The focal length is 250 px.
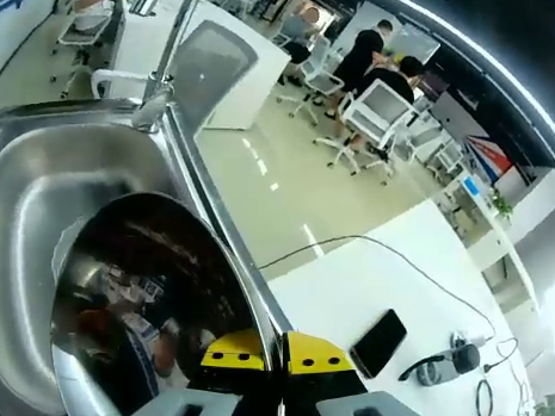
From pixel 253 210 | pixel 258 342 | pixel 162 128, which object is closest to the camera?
pixel 258 342

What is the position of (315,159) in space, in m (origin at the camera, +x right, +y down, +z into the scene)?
(0.372, -0.477, 2.422)

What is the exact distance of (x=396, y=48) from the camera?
3162mm

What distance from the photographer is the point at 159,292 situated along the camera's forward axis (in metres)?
0.161

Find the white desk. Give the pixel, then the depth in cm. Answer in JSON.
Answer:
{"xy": [388, 271], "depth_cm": 55.5}

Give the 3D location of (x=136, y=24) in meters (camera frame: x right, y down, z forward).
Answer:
(-0.735, -0.949, 0.898)

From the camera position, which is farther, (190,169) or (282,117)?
(282,117)

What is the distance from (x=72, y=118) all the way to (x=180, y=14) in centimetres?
26.4

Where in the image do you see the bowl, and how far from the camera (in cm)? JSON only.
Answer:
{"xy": [155, 306], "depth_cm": 15.8}

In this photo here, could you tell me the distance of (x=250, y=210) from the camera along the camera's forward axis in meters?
1.595

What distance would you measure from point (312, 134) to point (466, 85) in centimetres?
335.6

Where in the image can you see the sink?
[12,199]

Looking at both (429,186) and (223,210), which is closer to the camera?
(223,210)

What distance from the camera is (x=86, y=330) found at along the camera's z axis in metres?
0.135

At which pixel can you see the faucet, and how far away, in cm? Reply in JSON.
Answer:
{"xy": [180, 19], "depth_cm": 28.2}

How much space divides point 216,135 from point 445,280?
1.810 metres

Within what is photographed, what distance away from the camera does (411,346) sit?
0.433 m

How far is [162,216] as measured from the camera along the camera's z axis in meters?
0.148

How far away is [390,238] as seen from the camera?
653 millimetres

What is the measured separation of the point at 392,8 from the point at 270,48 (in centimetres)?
347.6

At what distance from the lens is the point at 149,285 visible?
0.532ft
